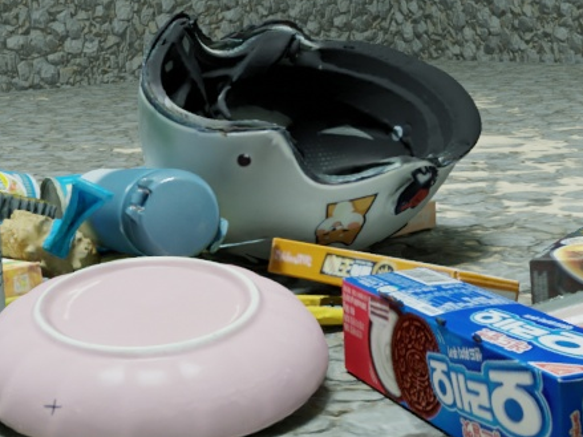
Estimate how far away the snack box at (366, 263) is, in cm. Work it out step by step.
Edges: (269, 255), (517, 296)
Physical size across the view ≈ 16.7 cm
Size in the image = √((517 - 269)² + (296 - 255)²) = 251 px
Focal length ≈ 1220 px
Distance from the camera = focal length · physical size / size in the image = 1220 · 16.7 / 251 = 81.2 cm
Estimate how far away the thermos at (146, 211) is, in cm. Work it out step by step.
Edges: (55, 219), (226, 222)
Physical size across the view ≈ 12.2 cm
Size in the image = √((226 - 55)² + (222 - 219)²) = 171 px
Distance from the camera = focal length · physical size / size in the image = 1220 · 12.2 / 171 = 87.0 cm
